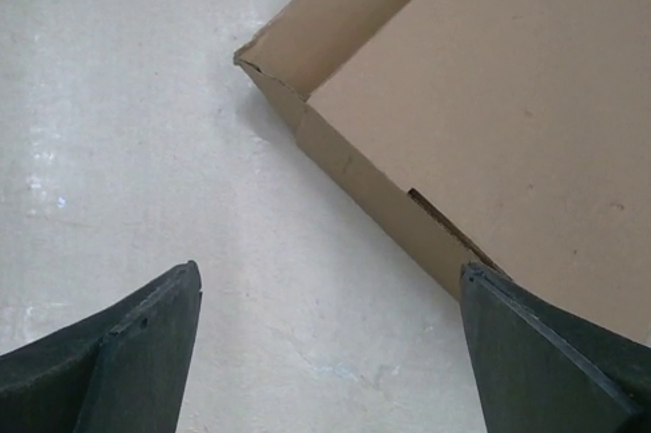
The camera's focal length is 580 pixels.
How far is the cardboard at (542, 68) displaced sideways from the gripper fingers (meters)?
Probably 0.100 meters right.
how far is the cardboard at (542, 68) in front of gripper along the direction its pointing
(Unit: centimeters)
13.9 centimeters ahead.
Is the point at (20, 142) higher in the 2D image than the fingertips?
Yes.
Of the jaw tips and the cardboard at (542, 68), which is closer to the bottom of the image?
The jaw tips are closer to the bottom edge than the cardboard at (542, 68).
